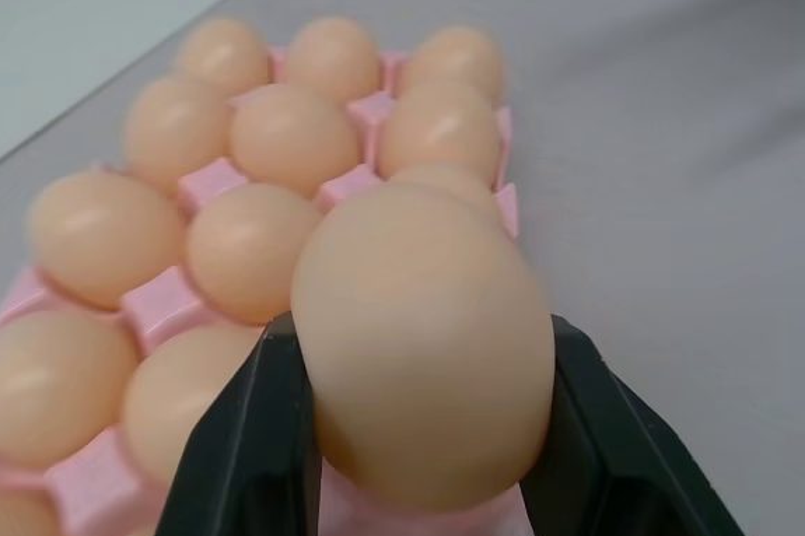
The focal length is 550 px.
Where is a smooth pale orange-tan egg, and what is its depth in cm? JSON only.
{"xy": [422, 344], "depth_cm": 6.6}
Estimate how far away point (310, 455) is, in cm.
6.7
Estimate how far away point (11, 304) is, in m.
0.140
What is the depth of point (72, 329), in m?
0.125
